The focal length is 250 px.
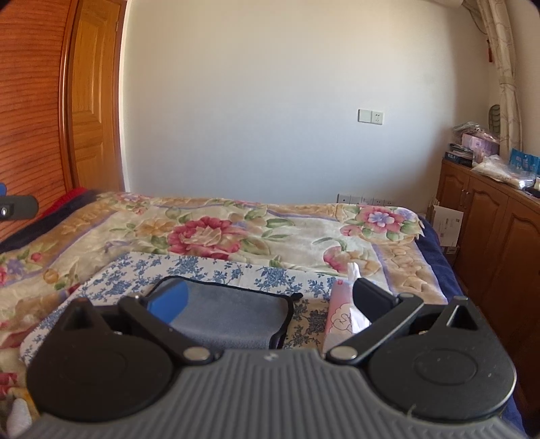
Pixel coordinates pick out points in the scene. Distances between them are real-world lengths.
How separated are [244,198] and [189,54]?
1.18 m

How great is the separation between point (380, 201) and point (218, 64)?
1.49 meters

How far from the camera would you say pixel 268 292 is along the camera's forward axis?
528 millimetres

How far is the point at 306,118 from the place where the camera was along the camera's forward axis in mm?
1536

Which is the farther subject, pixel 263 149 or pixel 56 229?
pixel 263 149

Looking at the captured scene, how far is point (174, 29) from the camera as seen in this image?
136.8 cm

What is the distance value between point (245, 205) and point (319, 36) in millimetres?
1255

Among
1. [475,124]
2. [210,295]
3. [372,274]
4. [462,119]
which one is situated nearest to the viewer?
[210,295]

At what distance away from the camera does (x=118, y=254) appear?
649 millimetres

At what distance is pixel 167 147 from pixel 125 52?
99.4 centimetres

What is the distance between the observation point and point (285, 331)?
16.13 inches

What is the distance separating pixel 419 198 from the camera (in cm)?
159.3

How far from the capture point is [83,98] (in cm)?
124.4

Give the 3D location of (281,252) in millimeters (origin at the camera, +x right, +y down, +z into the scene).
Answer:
(28, 89, 714)

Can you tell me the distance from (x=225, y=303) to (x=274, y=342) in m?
0.15

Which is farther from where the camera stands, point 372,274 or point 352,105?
point 352,105

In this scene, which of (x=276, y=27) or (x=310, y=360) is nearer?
(x=310, y=360)

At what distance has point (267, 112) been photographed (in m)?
1.56

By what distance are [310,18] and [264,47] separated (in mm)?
387

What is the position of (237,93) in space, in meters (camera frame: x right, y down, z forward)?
(-0.230, -0.871, 1.532)

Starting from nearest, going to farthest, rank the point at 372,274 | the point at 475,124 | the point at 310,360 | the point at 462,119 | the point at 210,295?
the point at 310,360, the point at 210,295, the point at 372,274, the point at 475,124, the point at 462,119

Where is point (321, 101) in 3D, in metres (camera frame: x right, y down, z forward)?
(0.326, -0.781, 1.473)

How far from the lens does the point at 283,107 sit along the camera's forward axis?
1.53 meters
